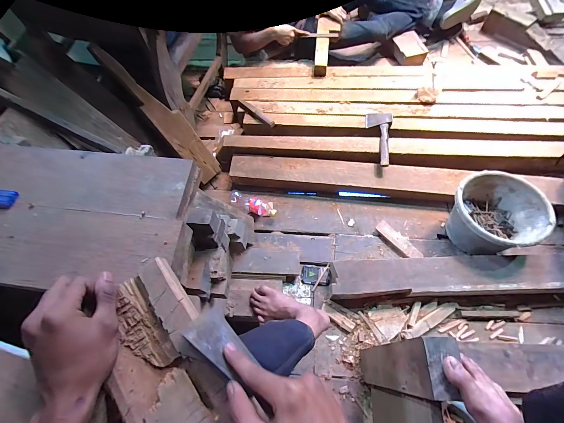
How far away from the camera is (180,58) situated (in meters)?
1.038

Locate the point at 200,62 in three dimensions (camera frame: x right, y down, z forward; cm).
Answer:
(-44.0, -81.0, 152.6)

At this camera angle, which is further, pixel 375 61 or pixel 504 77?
pixel 375 61

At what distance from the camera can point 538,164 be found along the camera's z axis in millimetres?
1131

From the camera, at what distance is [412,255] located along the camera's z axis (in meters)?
1.040

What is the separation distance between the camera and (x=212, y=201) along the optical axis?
91.6cm

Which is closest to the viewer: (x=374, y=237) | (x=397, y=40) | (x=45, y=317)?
(x=45, y=317)

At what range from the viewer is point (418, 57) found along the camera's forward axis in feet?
4.712

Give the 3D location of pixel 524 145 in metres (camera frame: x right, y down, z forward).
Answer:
(0.990, -0.269, 1.149)

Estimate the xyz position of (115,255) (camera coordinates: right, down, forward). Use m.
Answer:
(-0.221, 0.058, 0.373)

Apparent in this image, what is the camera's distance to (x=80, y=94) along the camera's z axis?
75.9 centimetres

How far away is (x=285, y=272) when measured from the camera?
1.003 metres

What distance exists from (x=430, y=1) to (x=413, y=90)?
0.610 meters

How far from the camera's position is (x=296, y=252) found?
1027 mm

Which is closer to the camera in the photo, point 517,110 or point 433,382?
point 433,382

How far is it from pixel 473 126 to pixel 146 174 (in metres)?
1.306

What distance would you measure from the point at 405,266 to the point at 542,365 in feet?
1.539

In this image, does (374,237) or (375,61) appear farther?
(375,61)

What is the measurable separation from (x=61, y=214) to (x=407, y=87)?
4.423ft

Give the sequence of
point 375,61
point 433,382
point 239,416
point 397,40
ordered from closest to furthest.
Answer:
1. point 239,416
2. point 433,382
3. point 397,40
4. point 375,61

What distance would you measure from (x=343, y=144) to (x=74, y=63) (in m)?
0.927

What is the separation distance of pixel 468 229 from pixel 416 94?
0.652 m

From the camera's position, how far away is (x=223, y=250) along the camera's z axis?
56.0 centimetres
